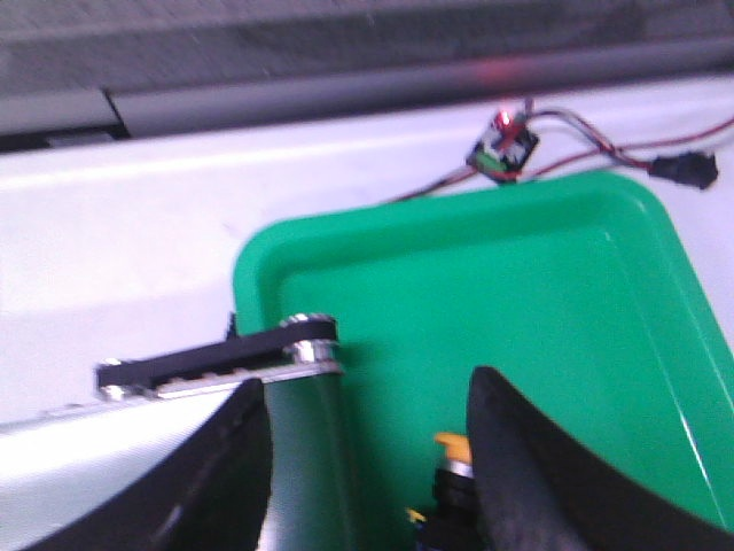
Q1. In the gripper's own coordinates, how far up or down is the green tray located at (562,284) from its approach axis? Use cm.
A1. Go 6.4 cm down.

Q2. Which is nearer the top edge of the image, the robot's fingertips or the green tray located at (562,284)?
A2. The green tray located at (562,284) is nearer the top of the image than the robot's fingertips.

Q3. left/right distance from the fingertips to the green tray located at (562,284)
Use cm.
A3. Maybe 11.8 cm right.

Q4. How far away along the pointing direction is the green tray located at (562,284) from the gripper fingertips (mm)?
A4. 224 mm along the approach axis.

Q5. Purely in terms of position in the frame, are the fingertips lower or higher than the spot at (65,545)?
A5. The fingertips are higher in the frame.

